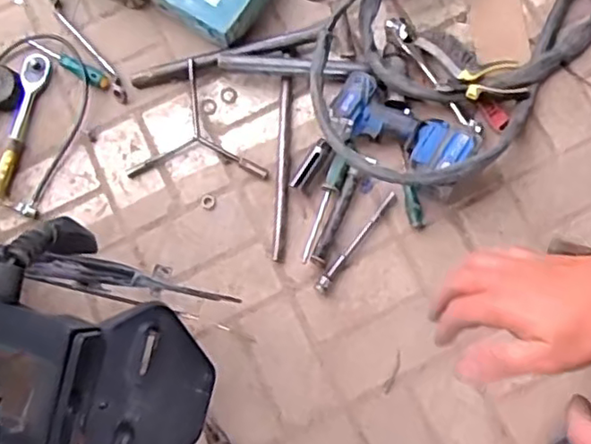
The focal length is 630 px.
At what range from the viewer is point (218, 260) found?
40.98 inches

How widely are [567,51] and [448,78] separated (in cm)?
21.0

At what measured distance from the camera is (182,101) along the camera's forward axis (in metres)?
1.104

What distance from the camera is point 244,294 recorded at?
3.363 ft

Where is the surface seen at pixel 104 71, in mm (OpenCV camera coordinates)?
(-329, -260, 1091)

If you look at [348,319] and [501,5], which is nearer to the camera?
[348,319]

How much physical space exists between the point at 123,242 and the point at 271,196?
0.256 m

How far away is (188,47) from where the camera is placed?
3.630 ft

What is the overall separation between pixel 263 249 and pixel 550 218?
47.0 cm

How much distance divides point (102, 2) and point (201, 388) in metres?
0.890

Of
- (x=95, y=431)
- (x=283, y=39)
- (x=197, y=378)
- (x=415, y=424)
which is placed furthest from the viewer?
(x=283, y=39)

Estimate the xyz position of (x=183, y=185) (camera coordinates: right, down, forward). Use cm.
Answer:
(-18.8, -6.1, 106.1)

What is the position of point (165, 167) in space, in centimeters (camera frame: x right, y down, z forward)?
(-22.0, -9.1, 106.9)

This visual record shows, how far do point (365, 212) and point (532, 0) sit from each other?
496 mm

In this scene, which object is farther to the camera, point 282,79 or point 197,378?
point 282,79

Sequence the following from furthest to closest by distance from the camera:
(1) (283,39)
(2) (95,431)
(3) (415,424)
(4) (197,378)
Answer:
1. (1) (283,39)
2. (3) (415,424)
3. (4) (197,378)
4. (2) (95,431)

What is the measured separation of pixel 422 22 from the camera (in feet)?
3.672

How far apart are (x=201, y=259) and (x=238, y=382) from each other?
0.688 feet

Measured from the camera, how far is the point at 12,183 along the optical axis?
42.44 inches

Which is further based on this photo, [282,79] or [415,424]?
[282,79]

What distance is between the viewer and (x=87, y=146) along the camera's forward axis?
1086 mm

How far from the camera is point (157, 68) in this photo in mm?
1084

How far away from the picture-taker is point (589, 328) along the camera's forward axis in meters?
0.376
